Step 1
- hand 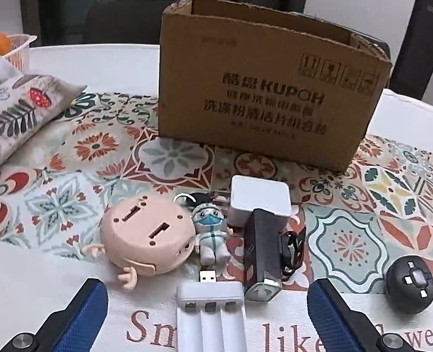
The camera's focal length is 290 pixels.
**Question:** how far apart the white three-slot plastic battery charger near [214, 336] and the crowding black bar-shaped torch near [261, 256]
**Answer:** 2.5 inches.

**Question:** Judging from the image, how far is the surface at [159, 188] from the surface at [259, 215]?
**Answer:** 4.0 inches.

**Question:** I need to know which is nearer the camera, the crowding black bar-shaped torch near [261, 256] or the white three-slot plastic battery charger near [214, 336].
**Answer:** The white three-slot plastic battery charger.

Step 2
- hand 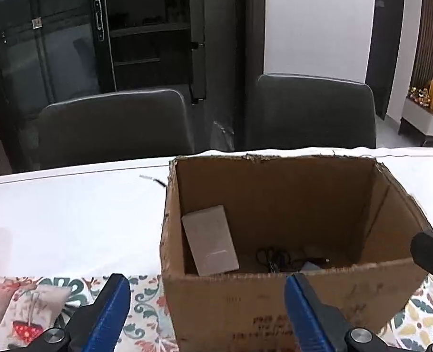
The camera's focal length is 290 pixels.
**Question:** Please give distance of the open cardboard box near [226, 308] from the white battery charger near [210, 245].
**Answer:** 4.7 inches.

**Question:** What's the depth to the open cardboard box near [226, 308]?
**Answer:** 7.8 inches.

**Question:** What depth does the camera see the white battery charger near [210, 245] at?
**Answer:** 12.4 inches.

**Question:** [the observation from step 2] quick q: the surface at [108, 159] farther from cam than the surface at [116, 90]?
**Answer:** No.

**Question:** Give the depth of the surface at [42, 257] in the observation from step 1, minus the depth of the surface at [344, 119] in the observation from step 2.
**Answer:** -22.1 inches.

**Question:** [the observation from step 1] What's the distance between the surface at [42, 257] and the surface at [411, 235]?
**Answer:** 14.5 inches.

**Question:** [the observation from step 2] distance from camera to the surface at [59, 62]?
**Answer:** 49.2 inches.

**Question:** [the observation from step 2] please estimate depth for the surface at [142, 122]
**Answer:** 24.6 inches.

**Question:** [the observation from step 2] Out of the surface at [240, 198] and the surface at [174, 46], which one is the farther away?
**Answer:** The surface at [174, 46].

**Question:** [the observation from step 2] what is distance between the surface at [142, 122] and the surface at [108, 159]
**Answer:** 4.4 inches.

